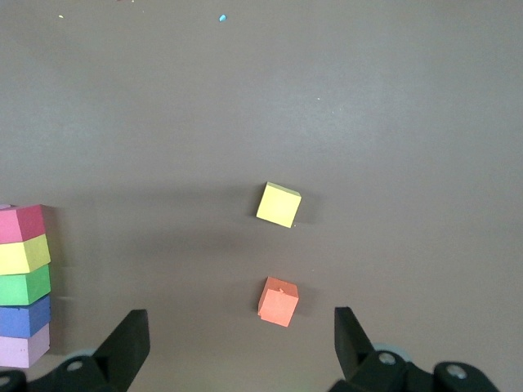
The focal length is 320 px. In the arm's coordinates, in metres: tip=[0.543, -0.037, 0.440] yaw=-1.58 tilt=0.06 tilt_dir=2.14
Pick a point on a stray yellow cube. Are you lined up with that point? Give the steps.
Stray yellow cube: pixel (280, 202)
Spot straight below the gripper: (266, 199)
Offset right in the image ≈ 0.025 m
Offset up in the image ≈ -0.005 m
Image right, in the arm's axes = (cos(yaw), sin(yaw)) = (cos(-1.58), sin(-1.58)) = (-0.009, -1.000)
Image up, in the arm's axes = (-sin(yaw), cos(yaw)) = (1.000, -0.009)
Move = offset right × image right + offset up × image up = 0.025 × (-0.009, -1.000) + (-0.005) × (1.000, -0.009) = (-0.005, -0.025) m
New position = tip + move = (0.543, -0.037) + (-0.005, -0.025) = (0.538, -0.062) m
Distance to move = √((-0.005)² + (-0.025)²) = 0.025 m
Lined up (within 0.02 m)? 0.025 ≥ 0.02, so no
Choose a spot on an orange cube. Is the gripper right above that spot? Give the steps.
Orange cube: pixel (279, 300)
Spot straight below the gripper: (266, 199)
Offset right in the image ≈ 0.022 m
Offset up in the image ≈ -0.185 m
Image right, in the arm's axes = (cos(yaw), sin(yaw)) = (cos(-1.58), sin(-1.58)) = (-0.009, -1.000)
Image up, in the arm's axes = (-sin(yaw), cos(yaw)) = (1.000, -0.009)
Move = offset right × image right + offset up × image up = 0.022 × (-0.009, -1.000) + (-0.185) × (1.000, -0.009) = (-0.185, -0.020) m
New position = tip + move = (0.543, -0.037) + (-0.185, -0.020) = (0.358, -0.057) m
Distance to move = √((-0.185)² + (-0.020)²) = 0.186 m
Lined up (within 0.02 m)? 0.186 ≥ 0.02, so no
